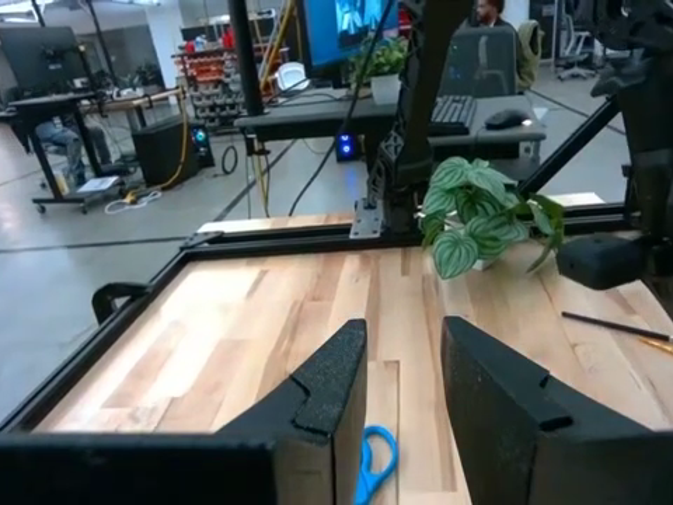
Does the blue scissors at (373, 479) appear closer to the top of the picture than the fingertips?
no
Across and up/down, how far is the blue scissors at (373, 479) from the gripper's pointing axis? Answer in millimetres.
left: 3; down: 221
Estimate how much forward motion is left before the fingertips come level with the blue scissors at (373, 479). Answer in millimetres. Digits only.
169
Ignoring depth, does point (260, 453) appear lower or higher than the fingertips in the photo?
lower
